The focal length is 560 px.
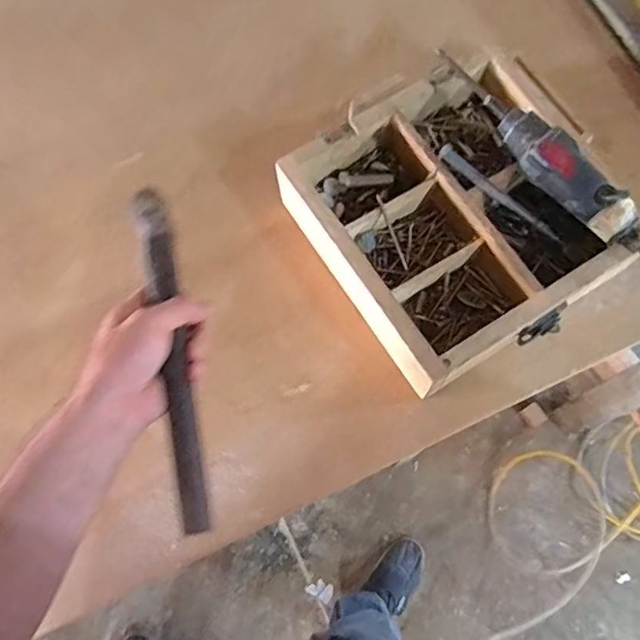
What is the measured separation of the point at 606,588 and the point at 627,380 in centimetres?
60.1

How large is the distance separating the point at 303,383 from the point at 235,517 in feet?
0.540

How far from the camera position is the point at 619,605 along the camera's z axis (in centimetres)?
126.0

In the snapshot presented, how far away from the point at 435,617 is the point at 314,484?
0.900 m

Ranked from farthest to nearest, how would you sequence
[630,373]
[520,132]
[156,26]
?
[630,373] > [156,26] > [520,132]

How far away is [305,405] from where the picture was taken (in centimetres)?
62.3

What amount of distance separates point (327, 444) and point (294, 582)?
0.852 m

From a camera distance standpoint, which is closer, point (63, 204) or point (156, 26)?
point (63, 204)

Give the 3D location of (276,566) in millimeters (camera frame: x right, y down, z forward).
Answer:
(-107, 607, 1310)

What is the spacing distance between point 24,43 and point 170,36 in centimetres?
19.2

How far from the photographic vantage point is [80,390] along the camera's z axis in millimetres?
410

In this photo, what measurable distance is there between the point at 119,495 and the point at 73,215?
0.353 metres

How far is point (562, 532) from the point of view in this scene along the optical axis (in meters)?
1.308

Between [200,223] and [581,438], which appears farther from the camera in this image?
[581,438]

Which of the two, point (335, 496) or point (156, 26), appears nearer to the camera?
point (156, 26)

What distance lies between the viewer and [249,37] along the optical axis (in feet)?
2.641

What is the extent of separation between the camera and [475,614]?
123.8cm

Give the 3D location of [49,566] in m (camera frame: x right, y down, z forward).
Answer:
(-0.195, 0.178, 0.391)

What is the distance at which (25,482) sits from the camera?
0.387 metres

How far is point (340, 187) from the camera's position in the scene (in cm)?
67.6

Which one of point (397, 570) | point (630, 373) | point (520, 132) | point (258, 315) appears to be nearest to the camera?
point (520, 132)

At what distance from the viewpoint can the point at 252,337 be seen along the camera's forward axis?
0.644 m

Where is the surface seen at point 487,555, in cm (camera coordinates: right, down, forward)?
(41.2, 58.0, 129.2)
